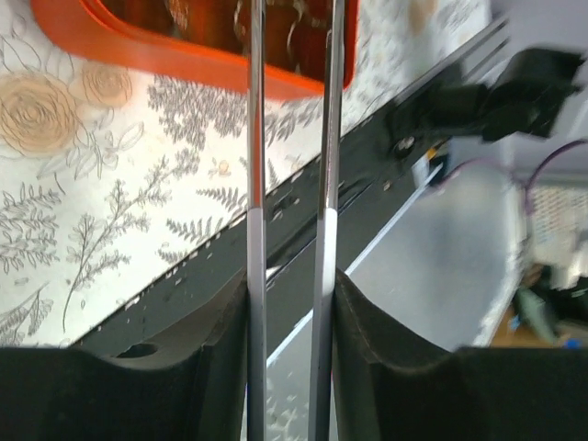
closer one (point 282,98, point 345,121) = point 282,98
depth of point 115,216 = 23.1 centimetres
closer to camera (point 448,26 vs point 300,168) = point 300,168
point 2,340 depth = 19.7 centimetres
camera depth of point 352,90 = 37.9 centimetres
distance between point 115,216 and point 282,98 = 14.6 centimetres
